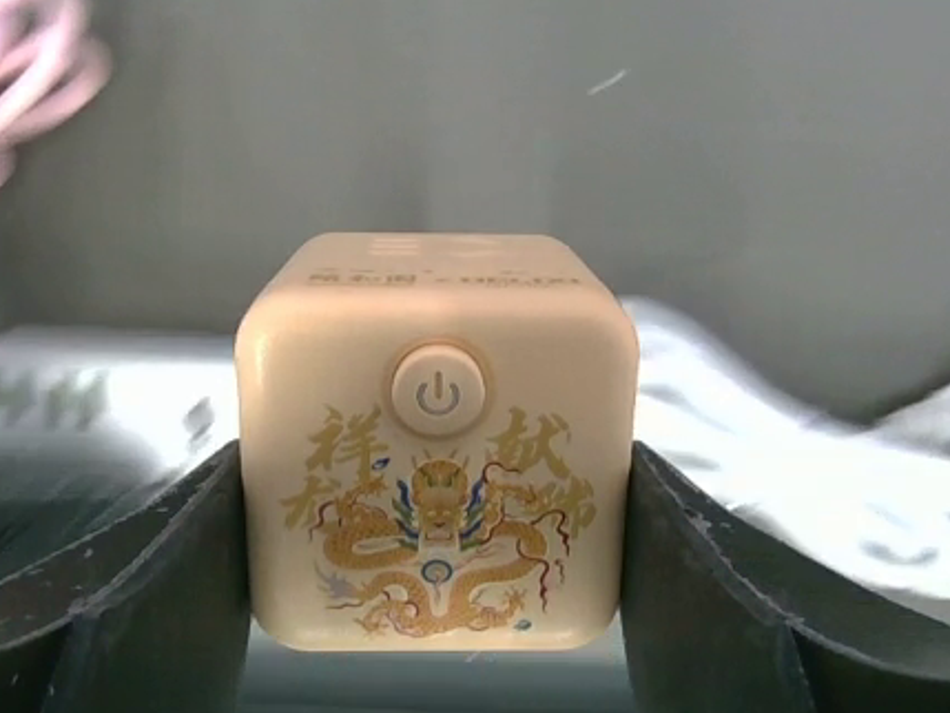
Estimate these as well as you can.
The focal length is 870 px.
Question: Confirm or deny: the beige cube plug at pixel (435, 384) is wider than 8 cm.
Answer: No.

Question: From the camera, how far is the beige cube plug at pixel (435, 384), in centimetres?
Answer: 12

